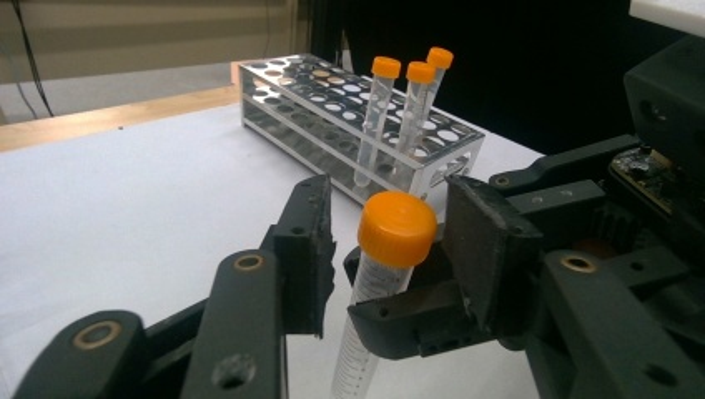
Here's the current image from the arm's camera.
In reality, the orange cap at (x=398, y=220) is 20 millimetres wide.
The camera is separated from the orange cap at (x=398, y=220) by 96 millimetres.
